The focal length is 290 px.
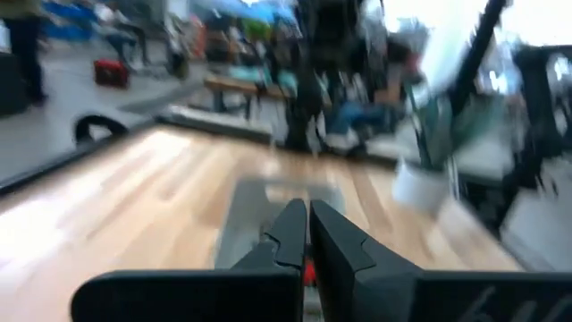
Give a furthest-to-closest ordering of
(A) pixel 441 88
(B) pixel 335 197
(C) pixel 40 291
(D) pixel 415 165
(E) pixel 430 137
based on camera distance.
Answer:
(A) pixel 441 88
(D) pixel 415 165
(E) pixel 430 137
(B) pixel 335 197
(C) pixel 40 291

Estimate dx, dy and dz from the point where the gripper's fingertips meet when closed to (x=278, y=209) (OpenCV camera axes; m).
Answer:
(-0.023, 0.045, 0.289)

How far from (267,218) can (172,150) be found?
318 mm

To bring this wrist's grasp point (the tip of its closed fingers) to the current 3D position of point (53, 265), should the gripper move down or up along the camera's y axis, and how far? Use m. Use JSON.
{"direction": "down", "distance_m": 0.085}

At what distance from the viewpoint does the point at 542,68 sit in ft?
2.17

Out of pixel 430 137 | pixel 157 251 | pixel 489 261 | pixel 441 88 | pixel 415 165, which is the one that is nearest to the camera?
pixel 157 251

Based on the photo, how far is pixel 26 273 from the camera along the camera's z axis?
0.907 feet

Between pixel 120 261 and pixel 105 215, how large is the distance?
0.10 m

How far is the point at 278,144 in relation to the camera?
73.3cm

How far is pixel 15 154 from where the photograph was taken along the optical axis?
206.2cm

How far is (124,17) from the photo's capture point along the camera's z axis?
4.48m

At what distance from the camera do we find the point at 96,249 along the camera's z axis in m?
0.32

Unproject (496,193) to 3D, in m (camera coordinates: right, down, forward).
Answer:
(0.535, 0.078, 0.734)

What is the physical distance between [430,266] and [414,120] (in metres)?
0.28

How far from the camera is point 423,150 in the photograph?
21.40 inches

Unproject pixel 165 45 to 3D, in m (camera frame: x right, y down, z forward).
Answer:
(-2.009, -1.936, 4.726)

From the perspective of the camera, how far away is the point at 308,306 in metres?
0.28

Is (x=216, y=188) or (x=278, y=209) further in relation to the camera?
(x=216, y=188)

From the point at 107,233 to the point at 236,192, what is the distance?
0.537ft

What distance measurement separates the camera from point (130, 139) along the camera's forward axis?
2.060ft

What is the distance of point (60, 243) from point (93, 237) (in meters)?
0.03

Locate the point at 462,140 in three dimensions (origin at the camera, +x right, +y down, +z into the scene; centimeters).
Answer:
(30.2, -3.8, 49.6)

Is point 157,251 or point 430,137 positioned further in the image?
point 430,137

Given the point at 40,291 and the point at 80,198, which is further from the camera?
the point at 80,198

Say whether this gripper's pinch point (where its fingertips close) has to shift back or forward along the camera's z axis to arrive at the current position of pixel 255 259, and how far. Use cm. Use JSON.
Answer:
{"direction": "back", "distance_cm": 4.7}

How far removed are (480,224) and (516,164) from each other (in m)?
0.33

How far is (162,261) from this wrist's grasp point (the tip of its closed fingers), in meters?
0.28
